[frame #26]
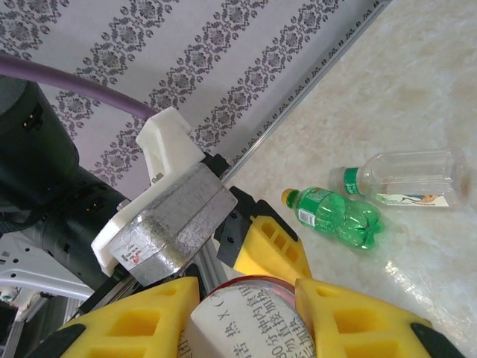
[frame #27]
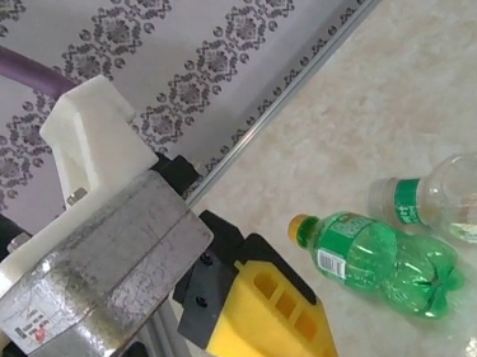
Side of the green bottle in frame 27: right.
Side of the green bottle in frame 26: right.
